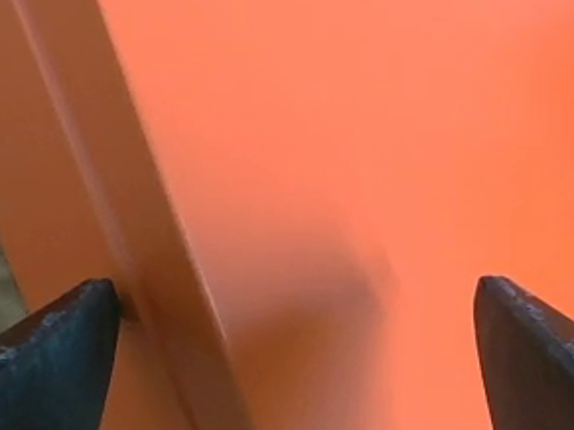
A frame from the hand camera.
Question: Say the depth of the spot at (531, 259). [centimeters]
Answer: 20.6 cm

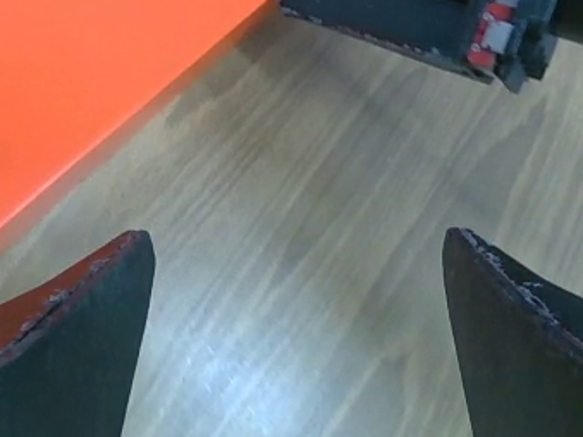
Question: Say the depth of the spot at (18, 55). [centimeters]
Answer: 20.6 cm

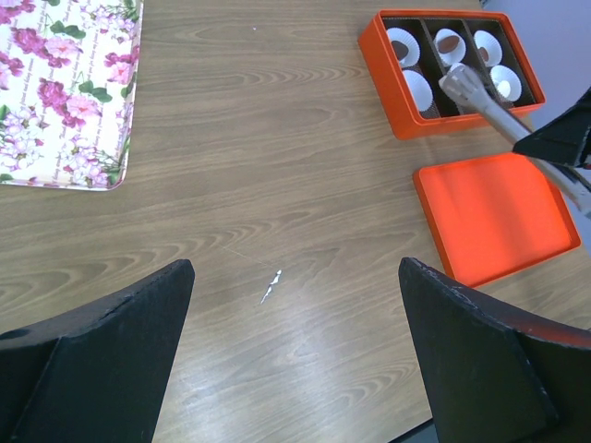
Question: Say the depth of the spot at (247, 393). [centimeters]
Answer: 40.0 cm

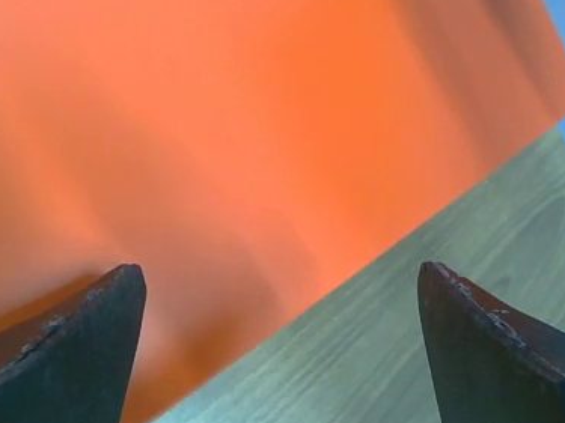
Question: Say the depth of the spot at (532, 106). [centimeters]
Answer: 28.8 cm

